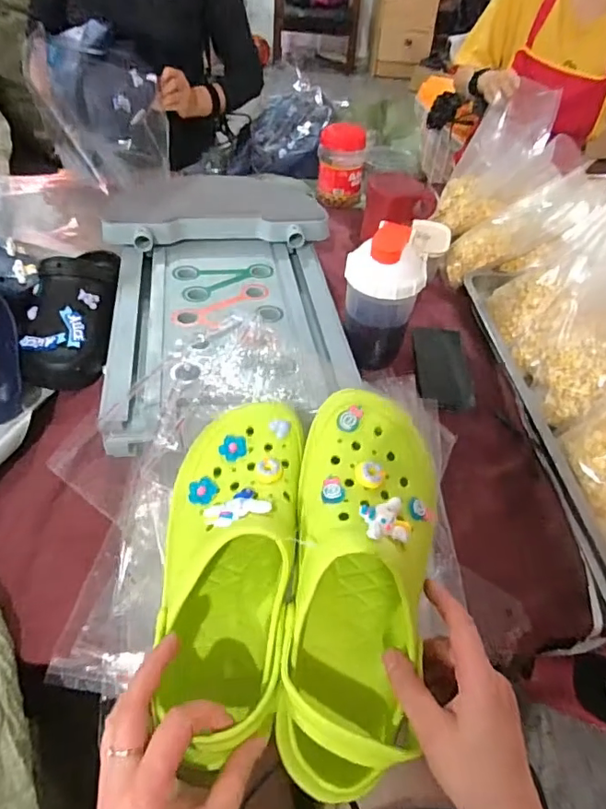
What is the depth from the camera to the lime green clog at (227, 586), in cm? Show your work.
Edge pixels: (247, 404), (204, 773)
Real size parallel to the image plane ≈ 30.2 cm
Size in the image = sqrt((247 - 204)^2 + (773 - 404)^2) = 371 px
Focal length ≈ 520 px
Depth = focal length * real size / size in the image = 520 * 30.2 / 371 = 42.3 cm
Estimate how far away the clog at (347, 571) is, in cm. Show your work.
Edge pixels: (373, 393), (341, 804)
Real size parallel to the image plane ≈ 31.6 cm
Size in the image = sqrt((373 - 341)^2 + (804 - 393)^2) = 412 px
Depth = focal length * real size / size in the image = 520 * 31.6 / 412 = 39.9 cm
